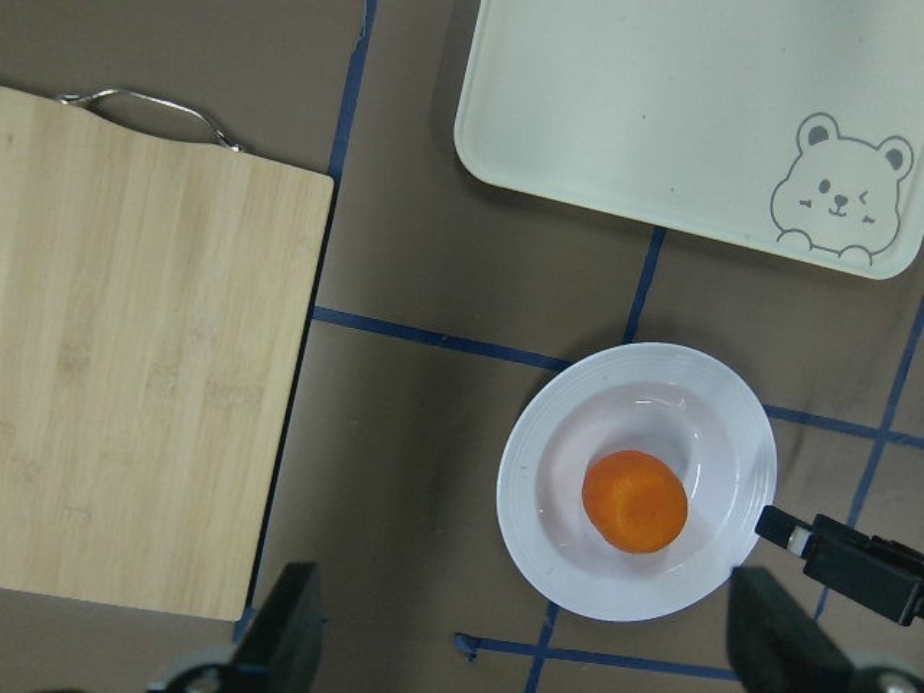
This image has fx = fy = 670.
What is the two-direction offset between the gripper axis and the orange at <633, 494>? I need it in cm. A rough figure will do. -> To center the orange at <633, 494> on the tool axis, the gripper moves 11 cm to the right and 8 cm down.
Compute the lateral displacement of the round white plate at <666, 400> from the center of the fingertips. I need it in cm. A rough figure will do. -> For the round white plate at <666, 400>: 14 cm to the right.
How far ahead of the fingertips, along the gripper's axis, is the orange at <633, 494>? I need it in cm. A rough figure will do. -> Approx. 31 cm.
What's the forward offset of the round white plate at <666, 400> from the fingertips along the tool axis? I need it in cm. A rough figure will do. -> 36 cm along the approach axis.
